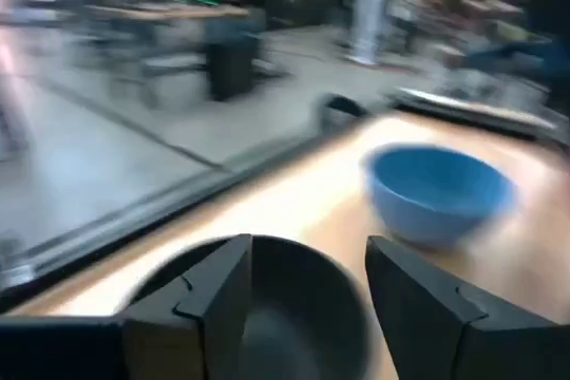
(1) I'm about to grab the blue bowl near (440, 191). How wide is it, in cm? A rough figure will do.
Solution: 11 cm.
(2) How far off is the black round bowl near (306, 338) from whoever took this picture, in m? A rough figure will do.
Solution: 0.26 m.
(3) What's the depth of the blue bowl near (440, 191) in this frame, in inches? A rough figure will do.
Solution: 16 in.
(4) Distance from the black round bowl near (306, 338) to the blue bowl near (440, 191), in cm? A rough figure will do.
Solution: 26 cm.
